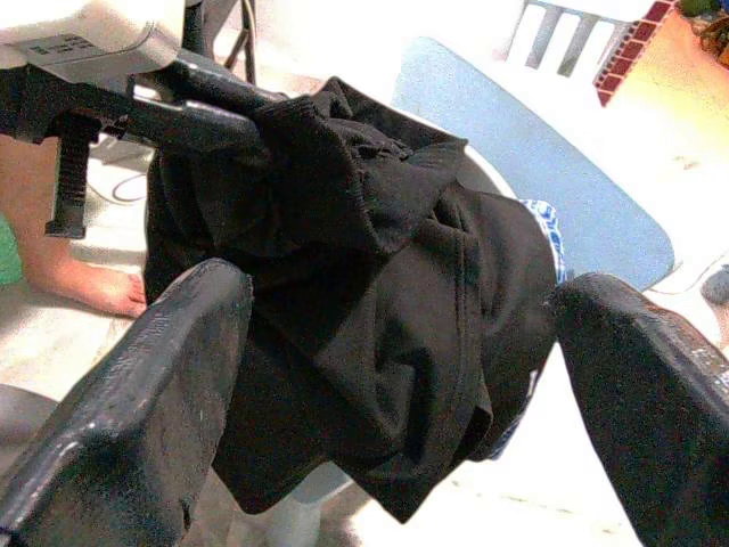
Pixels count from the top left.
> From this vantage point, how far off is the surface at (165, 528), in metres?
Around 0.069 metres.
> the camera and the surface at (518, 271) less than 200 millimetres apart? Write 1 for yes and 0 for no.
0
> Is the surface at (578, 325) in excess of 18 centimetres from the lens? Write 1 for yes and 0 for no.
0
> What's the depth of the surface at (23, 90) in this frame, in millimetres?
The depth is 159 millimetres.
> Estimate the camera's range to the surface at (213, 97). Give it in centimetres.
20.3 centimetres or so.
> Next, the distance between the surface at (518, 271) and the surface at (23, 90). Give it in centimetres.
They're about 27.9 centimetres apart.
